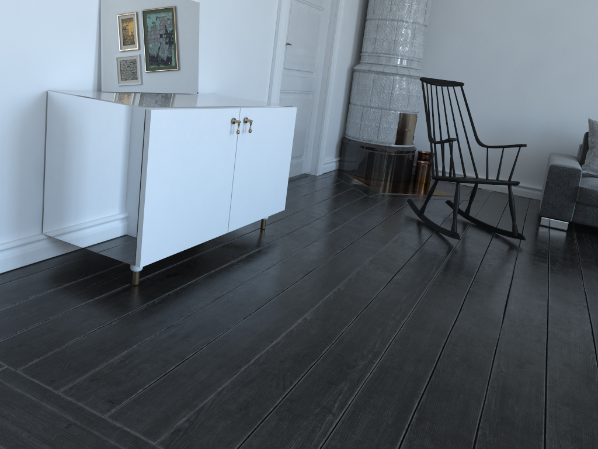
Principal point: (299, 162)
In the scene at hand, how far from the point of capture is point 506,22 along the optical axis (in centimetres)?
494

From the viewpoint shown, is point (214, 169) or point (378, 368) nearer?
point (378, 368)

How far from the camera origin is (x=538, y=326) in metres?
2.18

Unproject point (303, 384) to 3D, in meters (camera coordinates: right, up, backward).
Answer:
(0.01, -0.68, -1.57)

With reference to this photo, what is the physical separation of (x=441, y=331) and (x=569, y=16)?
385cm

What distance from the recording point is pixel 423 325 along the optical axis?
2.05 metres

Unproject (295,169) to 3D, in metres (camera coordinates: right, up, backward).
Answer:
(-0.03, -0.05, -4.54)

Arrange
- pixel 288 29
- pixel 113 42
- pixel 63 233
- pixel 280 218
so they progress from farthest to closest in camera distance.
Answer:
pixel 288 29 → pixel 280 218 → pixel 113 42 → pixel 63 233

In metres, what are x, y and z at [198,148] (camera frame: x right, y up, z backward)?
(-0.42, 0.06, -2.18)

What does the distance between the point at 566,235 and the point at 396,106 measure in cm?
186

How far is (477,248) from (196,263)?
1.75 meters

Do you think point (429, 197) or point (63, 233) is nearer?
point (63, 233)

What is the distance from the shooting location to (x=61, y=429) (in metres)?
1.26

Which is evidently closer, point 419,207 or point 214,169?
point 214,169

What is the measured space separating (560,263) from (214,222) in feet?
6.85

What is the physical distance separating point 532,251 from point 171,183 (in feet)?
7.79

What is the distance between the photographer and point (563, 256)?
3.21 m

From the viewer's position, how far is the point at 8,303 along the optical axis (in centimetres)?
183

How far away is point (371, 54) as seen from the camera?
4929 mm

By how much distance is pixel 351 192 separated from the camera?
4280mm

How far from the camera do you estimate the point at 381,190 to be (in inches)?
177

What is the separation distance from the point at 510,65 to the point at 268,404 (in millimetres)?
4414

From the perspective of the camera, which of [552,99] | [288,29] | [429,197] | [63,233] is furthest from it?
[552,99]
